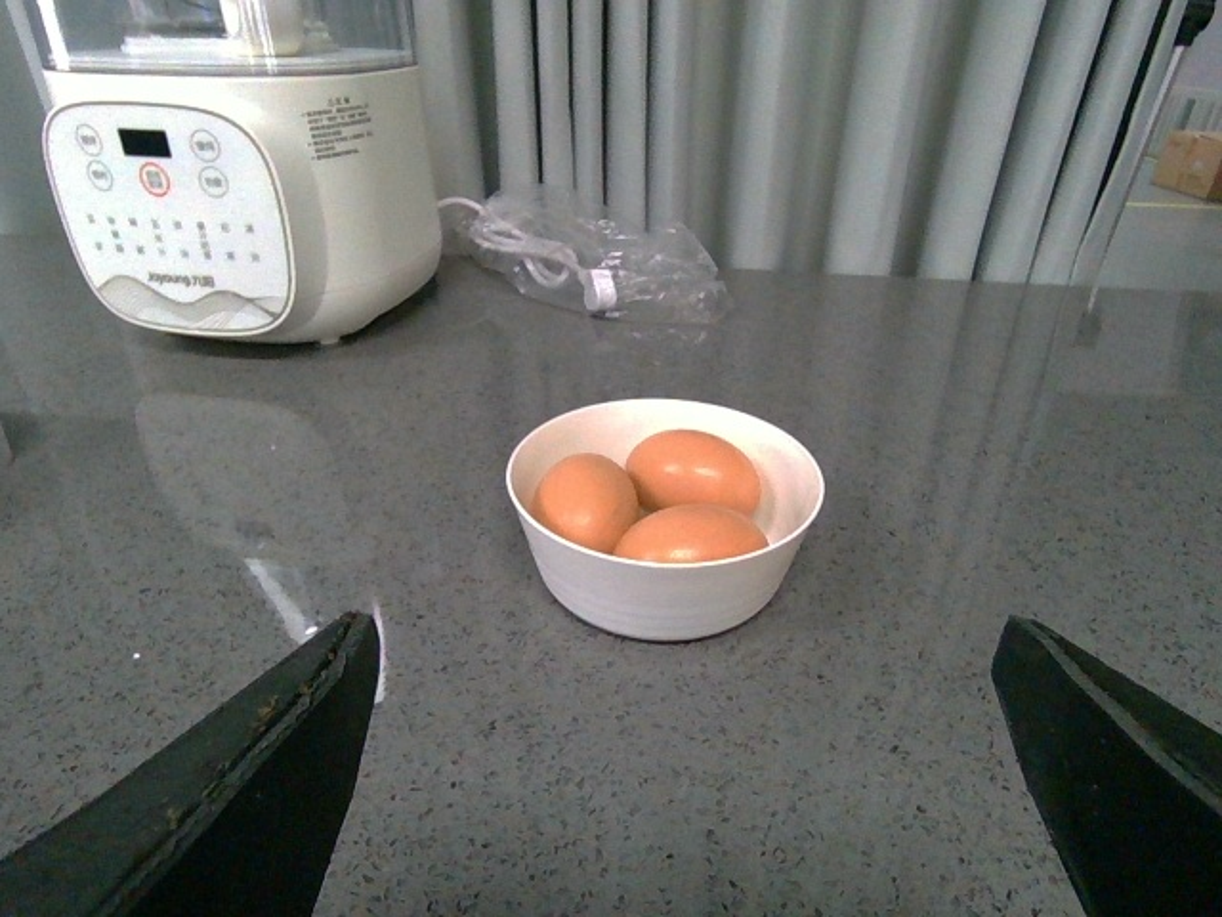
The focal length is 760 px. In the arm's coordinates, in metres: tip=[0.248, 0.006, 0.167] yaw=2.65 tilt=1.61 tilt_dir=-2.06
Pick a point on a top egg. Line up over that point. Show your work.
Top egg: at (676, 467)
Spot straight below the gripper: below the image
Error right in the image ~ 0.015 m
Error up in the image ~ 0.191 m
Image right, in the arm's axes = (cos(yaw), sin(yaw)) = (cos(2.65), sin(2.65)) = (-0.882, 0.472)
Image up, in the arm's axes = (-sin(yaw), cos(yaw)) = (-0.472, -0.882)
Move = error right * image right + error up * image up = 0.015 * (-0.882, 0.472) + 0.191 * (-0.472, -0.882) = (-0.103, -0.161) m
Target = tip + move = (0.248, 0.006) + (-0.103, -0.161) = (0.145, -0.155) m
Length of the move = sqrt((-0.103)**2 + (-0.161)**2) = 0.191 m
Lined up before moving (within 0.02 m)? 0.191 >= 0.02, so no
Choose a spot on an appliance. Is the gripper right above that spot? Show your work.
Appliance: at (235, 151)
Spot straight below the gripper: below the image
Error right in the image ~ -0.212 m
Error up in the image ~ 0.360 m
Image right, in the arm's axes = (cos(yaw), sin(yaw)) = (cos(2.65), sin(2.65)) = (-0.882, 0.472)
Image up, in the arm's axes = (-sin(yaw), cos(yaw)) = (-0.472, -0.882)
Move = error right * image right + error up * image up = -0.212 * (-0.882, 0.472) + 0.360 * (-0.472, -0.882) = (0.017, -0.418) m
Target = tip + move = (0.248, 0.006) + (0.017, -0.418) = (0.265, -0.412) m
Length of the move = sqrt(0.017**2 + (-0.418)**2) = 0.418 m
Lined up (within 0.02 m)? 0.418 >= 0.02, so no
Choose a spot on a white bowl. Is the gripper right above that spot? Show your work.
White bowl: at (642, 600)
Spot straight below the gripper: below the image
Error right in the image ~ 0.000 m
Error up in the image ~ 0.123 m
Image right, in the arm's axes = (cos(yaw), sin(yaw)) = (cos(2.65), sin(2.65)) = (-0.882, 0.472)
Image up, in the arm's axes = (-sin(yaw), cos(yaw)) = (-0.472, -0.882)
Move = error right * image right + error up * image up = 0.000 * (-0.882, 0.472) + 0.123 * (-0.472, -0.882) = (-0.058, -0.108) m
Target = tip + move = (0.248, 0.006) + (-0.058, -0.108) = (0.190, -0.102) m
Length of the move = sqrt((-0.058)**2 + (-0.108)**2) = 0.123 m
Lined up (within 0.02 m)? 0.123 >= 0.02, so no
